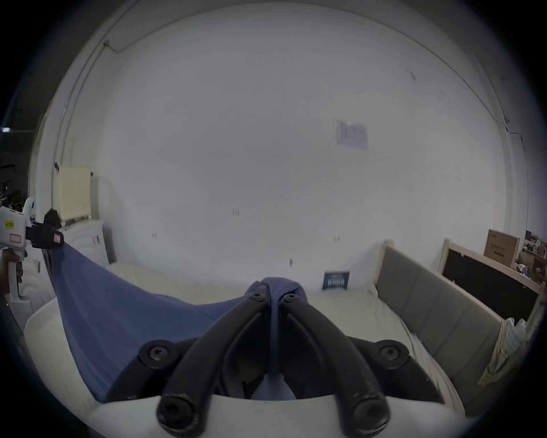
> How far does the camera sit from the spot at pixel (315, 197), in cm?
89.8
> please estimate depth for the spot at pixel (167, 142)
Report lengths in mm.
867
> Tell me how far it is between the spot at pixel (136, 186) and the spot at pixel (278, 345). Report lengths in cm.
137.1
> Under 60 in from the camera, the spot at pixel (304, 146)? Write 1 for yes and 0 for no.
1
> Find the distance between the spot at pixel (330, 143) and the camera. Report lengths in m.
0.845
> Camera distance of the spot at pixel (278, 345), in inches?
3.3
